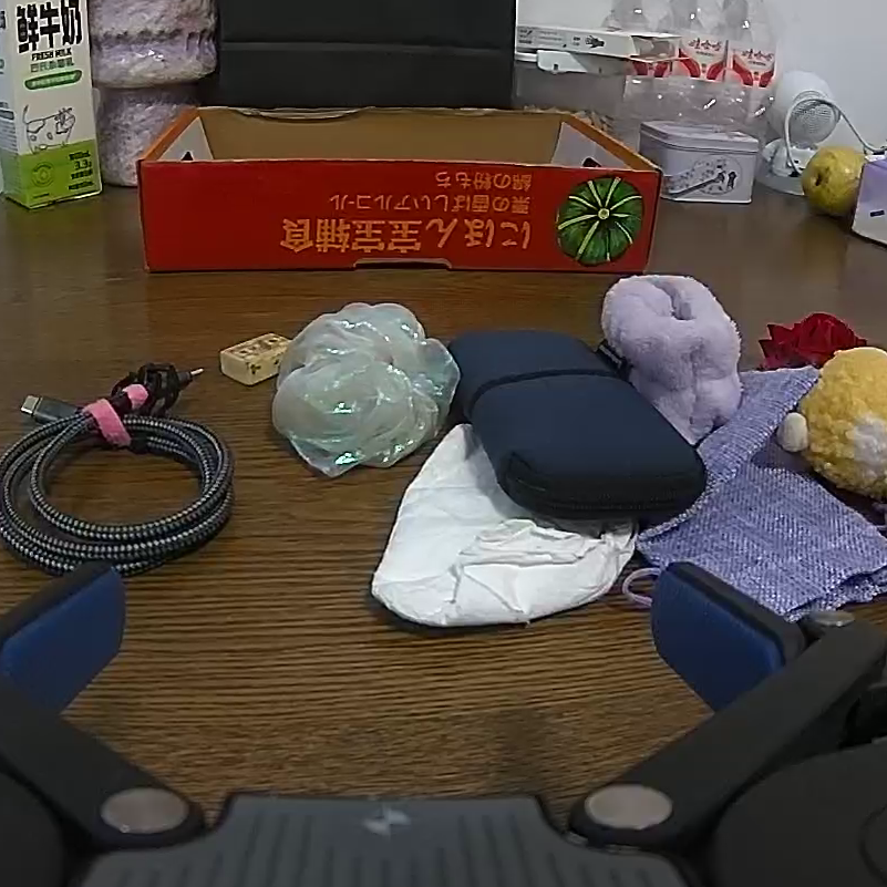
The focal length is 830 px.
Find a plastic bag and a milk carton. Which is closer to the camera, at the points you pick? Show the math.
Plastic bag: at (365, 390), depth ≈ 29.4 cm
Milk carton: at (39, 54), depth ≈ 59.9 cm
Comparison: 29.4 < 59.9
Closer: plastic bag
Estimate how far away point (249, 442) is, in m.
0.33
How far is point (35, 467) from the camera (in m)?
0.27
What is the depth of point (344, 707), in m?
0.21
